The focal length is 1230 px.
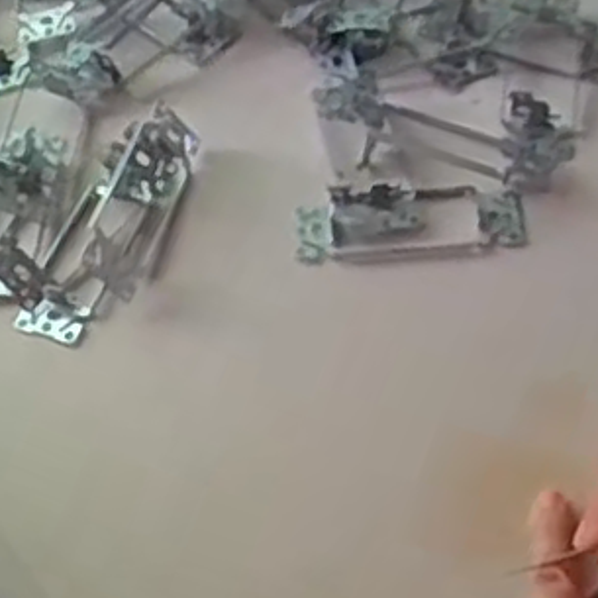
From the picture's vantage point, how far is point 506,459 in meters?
0.511

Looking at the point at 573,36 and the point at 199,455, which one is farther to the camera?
the point at 573,36

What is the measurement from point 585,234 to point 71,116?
266 millimetres

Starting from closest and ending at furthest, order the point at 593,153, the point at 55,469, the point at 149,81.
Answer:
the point at 55,469 < the point at 593,153 < the point at 149,81

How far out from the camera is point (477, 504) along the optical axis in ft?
1.644

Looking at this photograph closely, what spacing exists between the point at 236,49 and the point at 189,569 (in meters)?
0.284

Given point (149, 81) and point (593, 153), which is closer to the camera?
point (593, 153)

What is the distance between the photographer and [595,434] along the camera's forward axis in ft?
1.662

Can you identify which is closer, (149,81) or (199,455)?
(199,455)

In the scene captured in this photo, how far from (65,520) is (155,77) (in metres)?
0.250

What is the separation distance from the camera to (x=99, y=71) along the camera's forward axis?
2.067ft

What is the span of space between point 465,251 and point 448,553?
0.142 meters

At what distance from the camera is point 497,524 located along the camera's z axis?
0.493 meters

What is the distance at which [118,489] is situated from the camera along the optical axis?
526 mm

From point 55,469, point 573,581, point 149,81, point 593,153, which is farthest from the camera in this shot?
point 149,81

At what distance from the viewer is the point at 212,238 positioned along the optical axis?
58.7 cm

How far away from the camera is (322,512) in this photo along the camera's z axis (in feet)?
1.691

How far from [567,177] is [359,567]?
0.682ft

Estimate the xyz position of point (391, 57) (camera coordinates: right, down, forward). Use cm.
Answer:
(4.7, -12.3, 62.8)

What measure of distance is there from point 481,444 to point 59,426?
183 mm

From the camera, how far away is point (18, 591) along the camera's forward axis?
0.488 metres

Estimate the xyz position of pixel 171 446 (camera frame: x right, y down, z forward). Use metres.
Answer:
(-0.056, 0.065, 0.538)

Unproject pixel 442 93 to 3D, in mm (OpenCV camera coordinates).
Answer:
(72, -104, 621)
